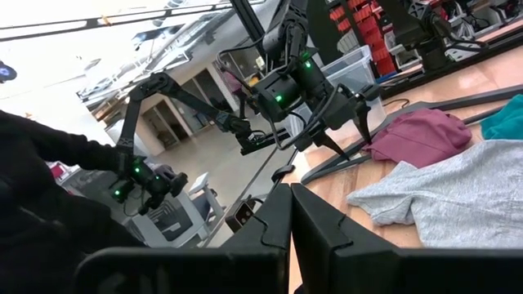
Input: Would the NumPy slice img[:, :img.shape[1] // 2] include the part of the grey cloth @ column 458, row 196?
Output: no
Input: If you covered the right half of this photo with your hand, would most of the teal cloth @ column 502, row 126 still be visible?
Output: no
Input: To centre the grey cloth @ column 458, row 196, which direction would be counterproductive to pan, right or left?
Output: left
